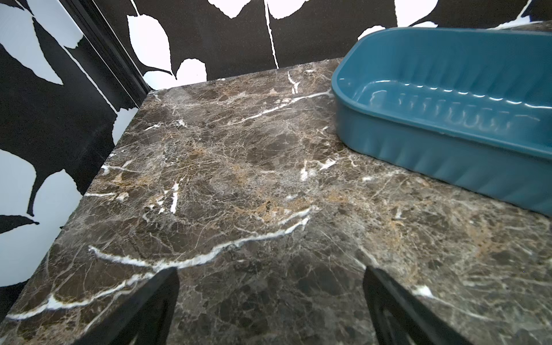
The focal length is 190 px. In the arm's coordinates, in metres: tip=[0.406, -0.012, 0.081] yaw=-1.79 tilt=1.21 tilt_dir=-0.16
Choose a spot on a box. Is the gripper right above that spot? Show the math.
Box: at (448, 119)
Spot straight below the gripper: (284, 302)
Offset right in the image ≈ 0.201 m
Offset up in the image ≈ 0.164 m
Image right, in the arm's axes = (cos(yaw), sin(yaw)) = (cos(-1.79), sin(-1.79)) = (-0.217, -0.976)
Image up, in the arm's axes = (-sin(yaw), cos(yaw)) = (0.976, -0.217)
Move = offset right * image right + offset up * image up = 0.201 * (-0.217, -0.976) + 0.164 * (0.976, -0.217) = (0.116, -0.232) m
Target = tip + move = (0.406, -0.012) + (0.116, -0.232) = (0.522, -0.244) m
Length of the move = sqrt(0.116^2 + (-0.232)^2) = 0.259 m
Lined up (within 0.02 m)? 0.259 >= 0.02, so no
